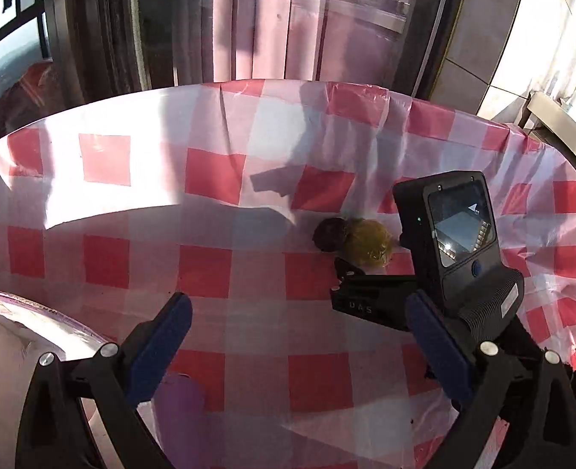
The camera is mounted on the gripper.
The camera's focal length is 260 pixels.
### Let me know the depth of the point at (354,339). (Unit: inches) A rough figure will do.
In camera coordinates, the point at (354,339) has a depth of 9 inches.

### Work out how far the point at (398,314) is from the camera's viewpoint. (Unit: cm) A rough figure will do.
From the lens, the point at (398,314) is about 17 centimeters away.

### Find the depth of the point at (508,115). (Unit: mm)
The point at (508,115) has a depth from the camera of 349 millimeters.

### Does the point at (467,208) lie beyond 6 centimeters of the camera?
yes

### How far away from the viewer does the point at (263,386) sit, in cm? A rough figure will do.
The distance from the camera to the point at (263,386) is 20 centimeters.

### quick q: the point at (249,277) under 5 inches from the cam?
no

